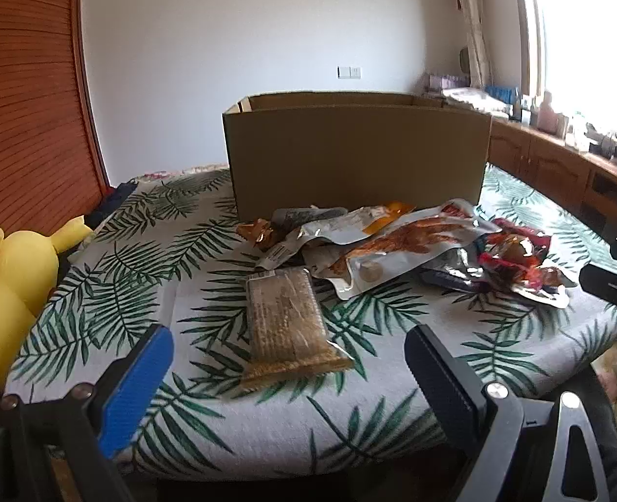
(1) Next, the distance between the spot at pixel 132,67 and the spot at pixel 209,156. (Unit: inches)
Solution: 36.5
(2) Estimate how far from the lens the spot at pixel 231,337 is. (Unit: inches)
Solution: 7.5
(3) Work out how far the spot at pixel 527,162 is from the camera's viewpoint. (Unit: inches)
Solution: 46.2
(4) Could you tell me how far apart the spot at pixel 418,36 and the spot at pixel 256,217 really are (inches)?
Solution: 92.7
(5) How far is the spot at pixel 209,156 from me, looking through this camera (inches)?
Solution: 80.5
(6) How far off is the spot at pixel 256,217 from whoever took this picture (inches)?
Solution: 12.8
